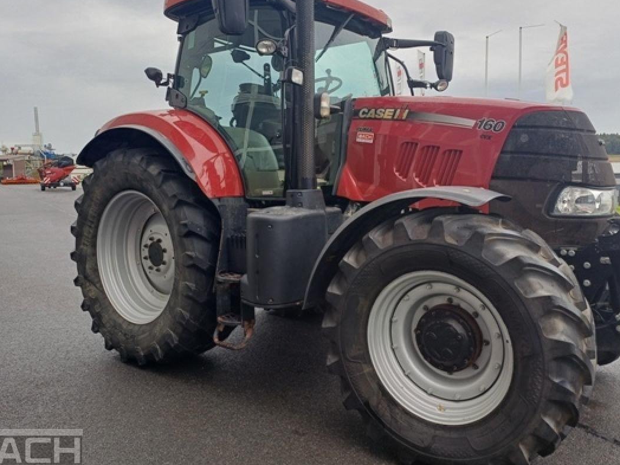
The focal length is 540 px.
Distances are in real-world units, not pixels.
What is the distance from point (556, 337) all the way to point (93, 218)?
10.5 feet

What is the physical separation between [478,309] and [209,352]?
2189 millimetres

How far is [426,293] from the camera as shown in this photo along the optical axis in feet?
8.31

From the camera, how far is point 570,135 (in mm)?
2741

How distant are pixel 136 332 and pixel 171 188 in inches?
40.1

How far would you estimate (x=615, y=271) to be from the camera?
9.31 feet

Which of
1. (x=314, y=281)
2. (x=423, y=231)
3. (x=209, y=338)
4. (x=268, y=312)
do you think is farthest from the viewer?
(x=268, y=312)

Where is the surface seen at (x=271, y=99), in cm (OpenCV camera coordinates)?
(-25, -87, 353)

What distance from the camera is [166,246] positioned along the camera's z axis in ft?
12.8

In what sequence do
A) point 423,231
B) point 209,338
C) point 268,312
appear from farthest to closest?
point 268,312 > point 209,338 > point 423,231

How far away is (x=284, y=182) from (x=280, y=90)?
0.59 m

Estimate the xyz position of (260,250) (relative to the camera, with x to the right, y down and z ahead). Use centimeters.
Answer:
(-27, 10, 295)

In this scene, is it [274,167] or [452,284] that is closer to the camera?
[452,284]

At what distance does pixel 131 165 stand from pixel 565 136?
263 centimetres

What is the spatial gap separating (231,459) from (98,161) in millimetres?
2477

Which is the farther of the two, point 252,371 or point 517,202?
point 252,371

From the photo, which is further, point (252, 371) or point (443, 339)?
point (252, 371)

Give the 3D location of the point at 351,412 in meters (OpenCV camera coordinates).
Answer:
(0.23, 0.99, 3.01)

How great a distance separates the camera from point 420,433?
242 centimetres

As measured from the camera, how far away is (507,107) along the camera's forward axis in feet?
9.17

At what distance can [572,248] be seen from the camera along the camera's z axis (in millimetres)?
2810

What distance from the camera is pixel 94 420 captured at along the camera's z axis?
293 centimetres

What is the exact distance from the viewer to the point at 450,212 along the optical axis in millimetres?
2514
